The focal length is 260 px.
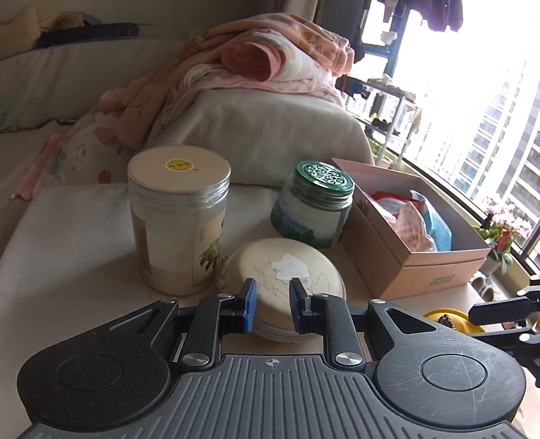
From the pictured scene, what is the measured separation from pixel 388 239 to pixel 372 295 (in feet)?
0.201

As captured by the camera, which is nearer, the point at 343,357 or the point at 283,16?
the point at 343,357

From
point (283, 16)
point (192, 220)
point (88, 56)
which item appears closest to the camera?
point (192, 220)

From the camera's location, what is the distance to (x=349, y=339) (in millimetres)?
69

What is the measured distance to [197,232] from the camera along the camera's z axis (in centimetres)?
16.9

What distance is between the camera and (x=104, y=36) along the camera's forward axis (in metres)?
0.543

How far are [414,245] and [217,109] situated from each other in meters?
0.263

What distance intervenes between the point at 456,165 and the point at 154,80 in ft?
7.847

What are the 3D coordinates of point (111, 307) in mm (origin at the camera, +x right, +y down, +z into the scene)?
(-127, 70, 171)

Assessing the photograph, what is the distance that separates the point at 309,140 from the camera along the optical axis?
347 millimetres

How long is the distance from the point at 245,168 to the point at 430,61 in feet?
8.355

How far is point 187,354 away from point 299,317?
0.052m

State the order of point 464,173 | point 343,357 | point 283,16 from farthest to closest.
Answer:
1. point 464,173
2. point 283,16
3. point 343,357

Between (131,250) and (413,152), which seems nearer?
(131,250)

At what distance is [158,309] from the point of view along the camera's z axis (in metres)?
0.085

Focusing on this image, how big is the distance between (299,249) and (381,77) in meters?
2.242

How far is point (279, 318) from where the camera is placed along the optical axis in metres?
0.167

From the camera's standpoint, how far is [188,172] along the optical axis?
0.165 metres

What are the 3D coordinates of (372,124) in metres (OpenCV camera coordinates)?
(0.878, -0.811, 2.000)

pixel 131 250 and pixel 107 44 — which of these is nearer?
pixel 131 250

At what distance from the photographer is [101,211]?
0.833ft

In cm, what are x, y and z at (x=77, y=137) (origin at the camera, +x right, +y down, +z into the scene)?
(-34.7, -14.8, 35.8)

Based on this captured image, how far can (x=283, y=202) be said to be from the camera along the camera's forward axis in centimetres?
26.3
